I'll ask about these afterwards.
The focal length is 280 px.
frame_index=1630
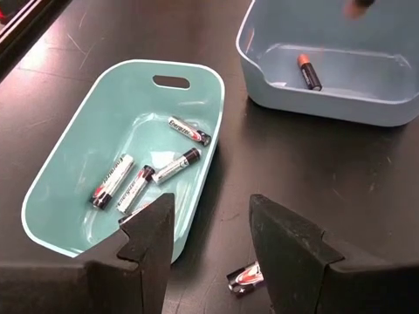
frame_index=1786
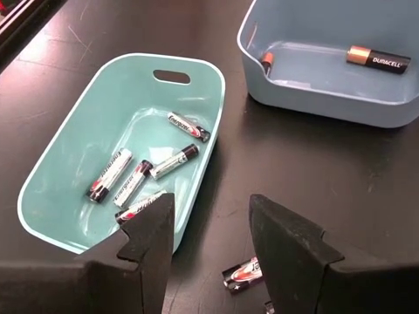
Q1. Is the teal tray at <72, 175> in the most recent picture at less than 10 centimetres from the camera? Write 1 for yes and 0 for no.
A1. 0

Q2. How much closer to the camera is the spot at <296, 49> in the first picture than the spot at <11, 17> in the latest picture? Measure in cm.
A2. 6.5

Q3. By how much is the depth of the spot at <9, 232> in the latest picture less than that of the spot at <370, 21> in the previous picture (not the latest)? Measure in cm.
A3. 3.6

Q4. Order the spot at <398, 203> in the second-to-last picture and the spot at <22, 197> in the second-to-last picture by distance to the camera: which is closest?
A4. spot at <398, 203> in the second-to-last picture

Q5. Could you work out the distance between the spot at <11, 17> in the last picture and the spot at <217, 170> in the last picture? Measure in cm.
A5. 35.3

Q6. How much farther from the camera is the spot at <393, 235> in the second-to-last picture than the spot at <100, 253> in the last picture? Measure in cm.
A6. 13.6

